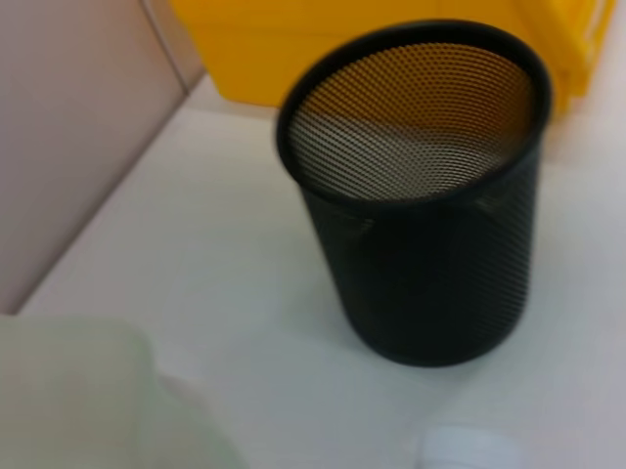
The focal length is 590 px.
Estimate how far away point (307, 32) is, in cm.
29.2
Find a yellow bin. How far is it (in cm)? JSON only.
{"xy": [257, 44], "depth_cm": 31.6}
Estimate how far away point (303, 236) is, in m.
0.296
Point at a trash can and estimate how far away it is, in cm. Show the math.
Location: (409, 132)
Edges: (383, 355), (426, 21)
Size in the image = sqrt((426 - 383)**2 + (355 - 21)**2) = 337 px
True size ~ 12.6 cm
Distance = focal length * true size / size in the image = 590 * 12.6 / 337 = 22.1 cm
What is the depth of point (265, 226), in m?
0.306
